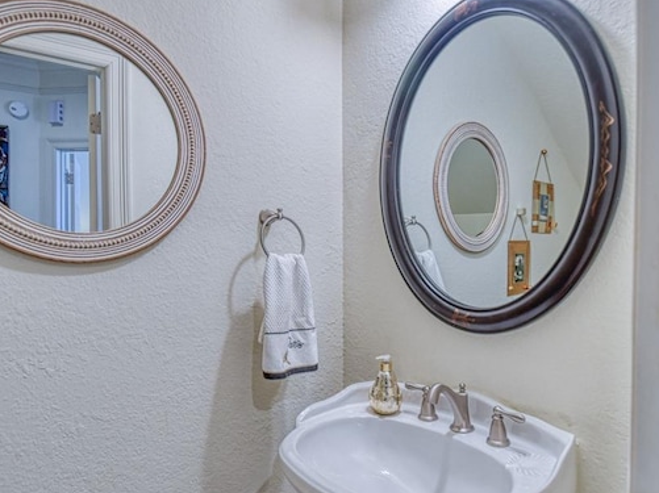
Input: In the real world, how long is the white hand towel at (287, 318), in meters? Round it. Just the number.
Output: 0.33
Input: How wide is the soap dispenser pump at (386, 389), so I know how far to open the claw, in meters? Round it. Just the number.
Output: 0.08
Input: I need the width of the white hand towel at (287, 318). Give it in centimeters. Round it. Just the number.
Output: 13
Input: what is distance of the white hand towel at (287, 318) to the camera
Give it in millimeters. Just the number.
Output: 1451
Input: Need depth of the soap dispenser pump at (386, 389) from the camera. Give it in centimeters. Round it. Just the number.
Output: 146
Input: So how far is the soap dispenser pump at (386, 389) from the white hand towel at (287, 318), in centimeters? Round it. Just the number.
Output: 33
